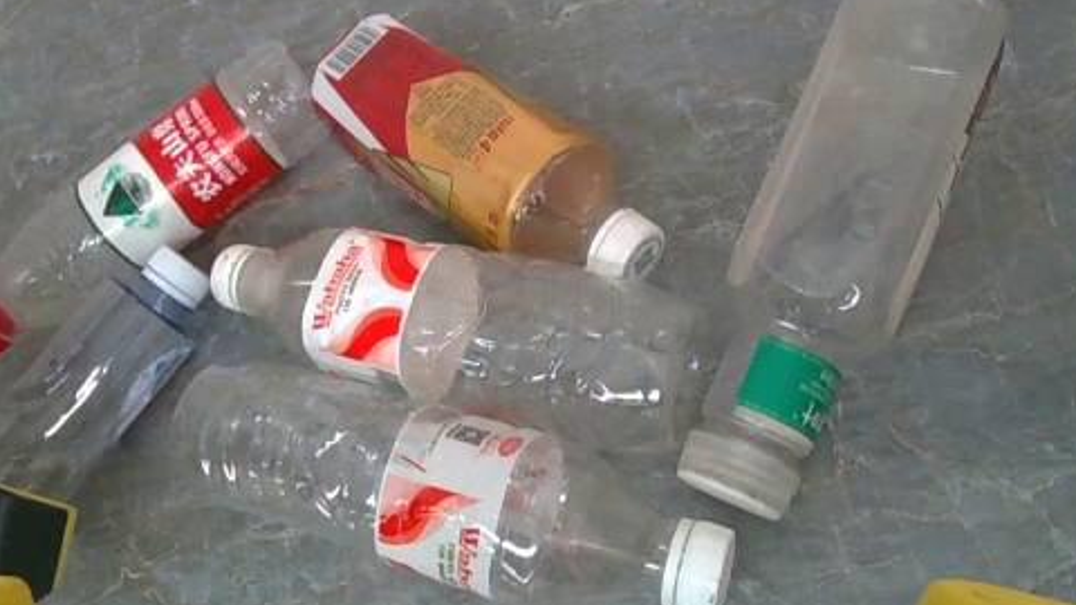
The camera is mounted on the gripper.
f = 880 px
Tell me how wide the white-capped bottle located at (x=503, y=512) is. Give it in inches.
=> 2.3 in
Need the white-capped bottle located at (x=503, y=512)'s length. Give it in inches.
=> 8.8 in
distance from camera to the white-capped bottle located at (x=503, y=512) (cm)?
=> 29.8 cm
